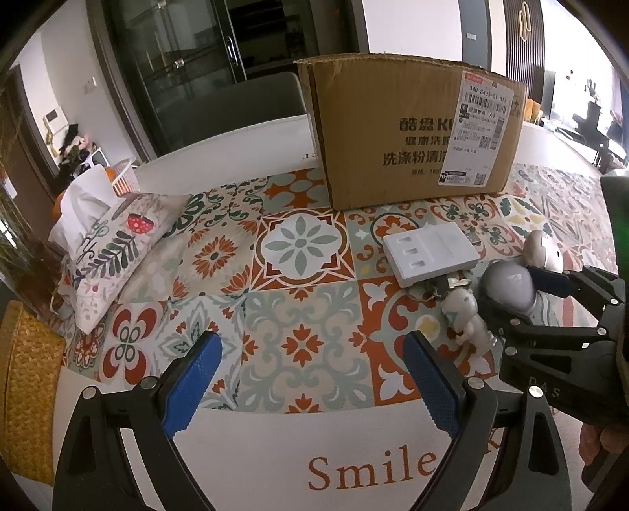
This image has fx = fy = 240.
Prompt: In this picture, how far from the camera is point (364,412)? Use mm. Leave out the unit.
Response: 132

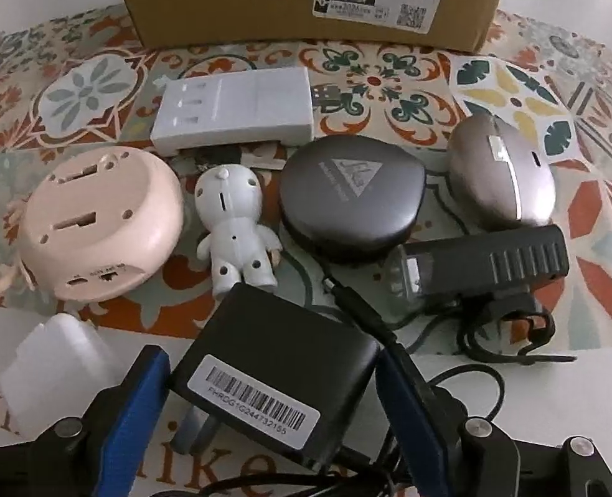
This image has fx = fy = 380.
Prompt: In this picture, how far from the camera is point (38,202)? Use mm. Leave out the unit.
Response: 123

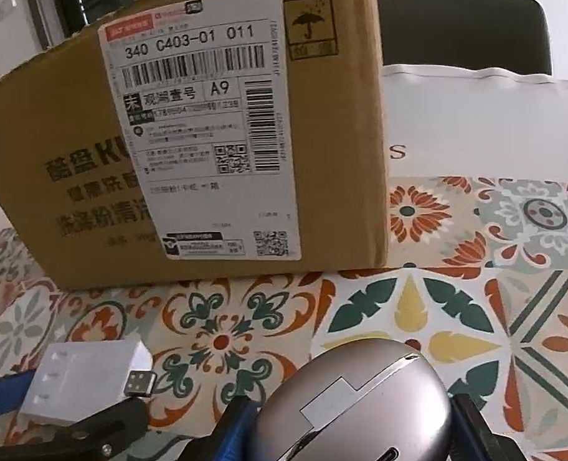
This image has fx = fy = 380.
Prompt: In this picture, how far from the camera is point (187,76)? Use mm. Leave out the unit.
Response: 140

